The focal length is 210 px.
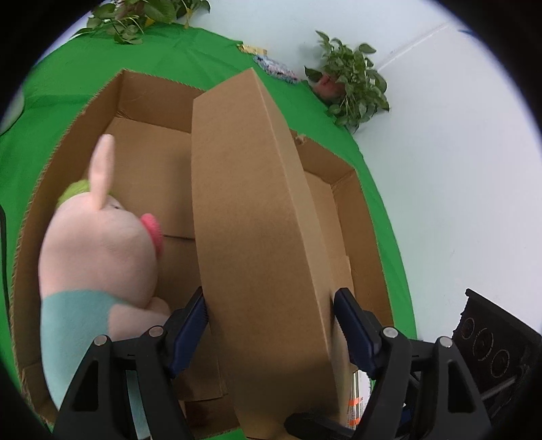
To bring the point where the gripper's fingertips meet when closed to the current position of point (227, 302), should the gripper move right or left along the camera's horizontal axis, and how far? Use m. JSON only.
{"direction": "left", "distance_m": 0.022}

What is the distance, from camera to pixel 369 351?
0.067m

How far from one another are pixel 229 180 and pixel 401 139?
0.830 metres

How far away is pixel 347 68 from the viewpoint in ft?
2.048

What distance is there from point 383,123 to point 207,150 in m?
0.895

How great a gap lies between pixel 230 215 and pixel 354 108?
85.7cm

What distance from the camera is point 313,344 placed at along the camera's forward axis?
83mm

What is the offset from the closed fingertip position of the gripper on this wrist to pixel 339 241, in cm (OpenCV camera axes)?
(12.3, -1.5, 23.6)

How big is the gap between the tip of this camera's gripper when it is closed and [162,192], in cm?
15.5

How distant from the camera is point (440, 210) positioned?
1.703 ft

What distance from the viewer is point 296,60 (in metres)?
0.753

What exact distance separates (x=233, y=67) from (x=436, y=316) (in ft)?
3.343

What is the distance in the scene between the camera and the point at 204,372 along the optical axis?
14.6 centimetres

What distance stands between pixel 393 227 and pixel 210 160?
722 millimetres

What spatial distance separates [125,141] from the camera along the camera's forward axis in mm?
188

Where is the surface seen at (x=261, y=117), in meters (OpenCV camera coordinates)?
(-0.007, -0.070, 0.114)

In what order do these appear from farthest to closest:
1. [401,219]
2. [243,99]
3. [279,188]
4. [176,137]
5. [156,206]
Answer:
[401,219], [176,137], [156,206], [243,99], [279,188]

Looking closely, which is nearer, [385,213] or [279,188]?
[279,188]

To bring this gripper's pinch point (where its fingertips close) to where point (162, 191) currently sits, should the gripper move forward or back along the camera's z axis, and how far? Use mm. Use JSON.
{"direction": "forward", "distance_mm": 68}

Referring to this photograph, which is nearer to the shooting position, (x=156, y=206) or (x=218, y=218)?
(x=218, y=218)

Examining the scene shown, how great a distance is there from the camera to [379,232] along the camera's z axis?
58.4 centimetres

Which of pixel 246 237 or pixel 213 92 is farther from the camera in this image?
pixel 213 92

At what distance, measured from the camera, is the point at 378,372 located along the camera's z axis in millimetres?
57

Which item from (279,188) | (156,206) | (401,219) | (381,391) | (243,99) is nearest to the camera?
(381,391)

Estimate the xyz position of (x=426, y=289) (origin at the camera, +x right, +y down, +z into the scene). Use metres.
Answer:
(0.508, 0.191, 0.524)

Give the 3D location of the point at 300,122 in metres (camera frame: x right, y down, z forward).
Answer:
(0.087, -0.332, 0.567)

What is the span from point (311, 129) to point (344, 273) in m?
0.464
